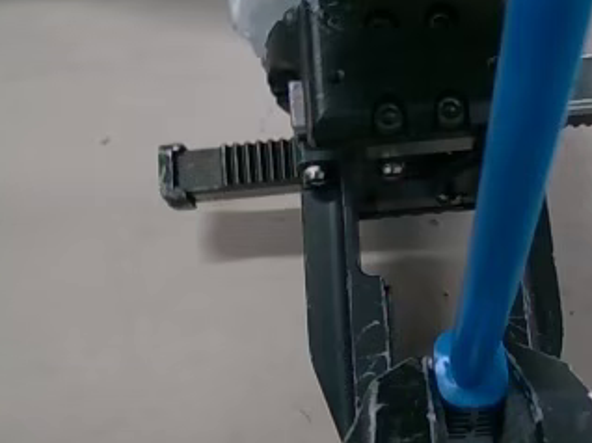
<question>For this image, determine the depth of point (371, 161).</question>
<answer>13.5cm.</answer>
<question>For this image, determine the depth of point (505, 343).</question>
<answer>8.8cm.</answer>
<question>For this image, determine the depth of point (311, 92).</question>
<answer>12.5cm.</answer>
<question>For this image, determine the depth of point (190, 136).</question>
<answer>18.1cm.</answer>
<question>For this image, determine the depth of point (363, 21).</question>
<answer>12.4cm.</answer>
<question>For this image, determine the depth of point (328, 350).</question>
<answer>12.8cm.</answer>
